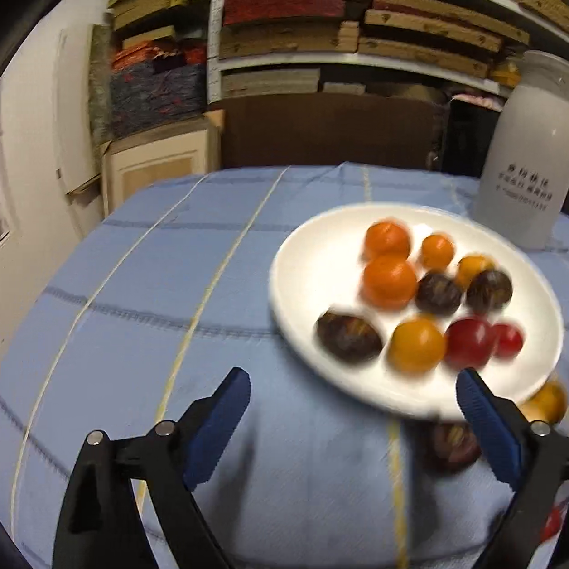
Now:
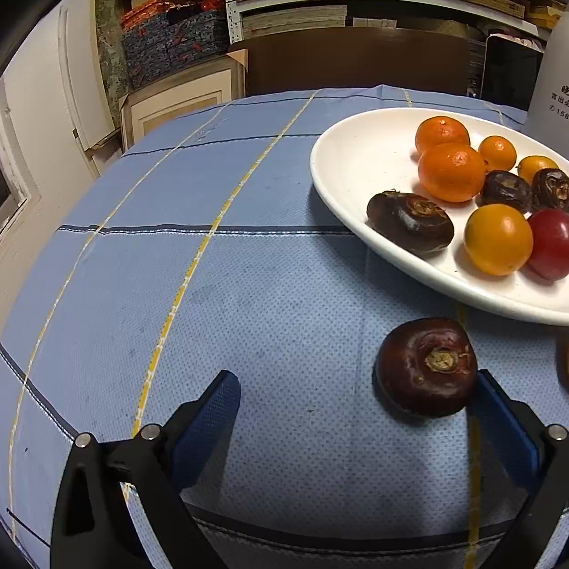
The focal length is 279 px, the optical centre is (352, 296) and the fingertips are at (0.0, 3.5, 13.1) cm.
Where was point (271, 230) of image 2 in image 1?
[241, 331]
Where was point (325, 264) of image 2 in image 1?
[285, 368]
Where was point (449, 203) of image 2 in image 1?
[388, 307]
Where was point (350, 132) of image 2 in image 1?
[308, 238]
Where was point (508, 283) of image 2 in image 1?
[429, 378]
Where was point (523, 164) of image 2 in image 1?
[459, 264]
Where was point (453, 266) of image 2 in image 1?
[383, 369]
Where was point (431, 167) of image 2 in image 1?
[371, 279]
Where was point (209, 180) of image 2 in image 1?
[185, 272]
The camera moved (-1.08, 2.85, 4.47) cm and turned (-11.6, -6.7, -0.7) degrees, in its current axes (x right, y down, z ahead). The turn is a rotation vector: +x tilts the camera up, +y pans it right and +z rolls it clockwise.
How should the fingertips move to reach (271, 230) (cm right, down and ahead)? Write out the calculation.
In image 1: (241, 331)
Lens distortion: too large to triangulate
Depth ≈ 17.2 cm
Right of the camera ≈ -5.3 cm
Down from the camera ≈ -4.3 cm
From the fingertips = (right, down, depth) - fingertips = (-5.3, -4.3, 17.2) - (0.0, 3.5, 13.1) = (-5.3, -7.8, 4.1) cm
Between the fingers? no
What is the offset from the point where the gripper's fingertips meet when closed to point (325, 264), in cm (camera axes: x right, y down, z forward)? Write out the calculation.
In image 1: (285, 368)
Lens distortion: too large to triangulate
Depth ≈ 15.4 cm
Right of the camera = (x - centre x) · depth / focal length = (325 - 352) · 15.4 / 279 = -1.5 cm
Down from the camera = (y - centre y) · depth / focal length = (264 - 296) · 15.4 / 279 = -1.8 cm
From the fingertips = (right, down, depth) - fingertips = (-1.5, -1.8, 15.4) - (0.0, 3.5, 13.1) = (-1.5, -5.3, 2.3) cm
Between the fingers? no
